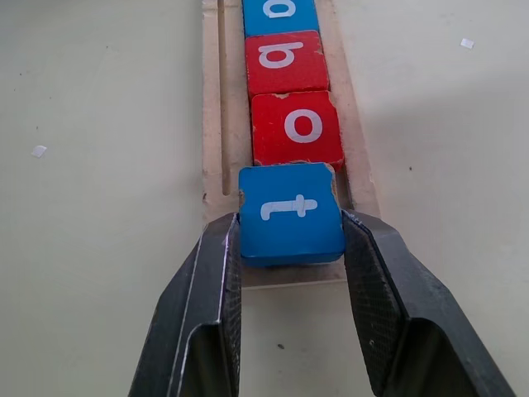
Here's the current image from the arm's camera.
From the camera, how far is the red block at <285, 62>? Measure in centimeters. A rough figure will do. Don't use digits.
=> Thirteen centimetres.
Before I do anything, I need to know how wide the red block at <285, 62> is. Measure in centimeters. A rough figure will do. Don't use digits.
=> Three centimetres.
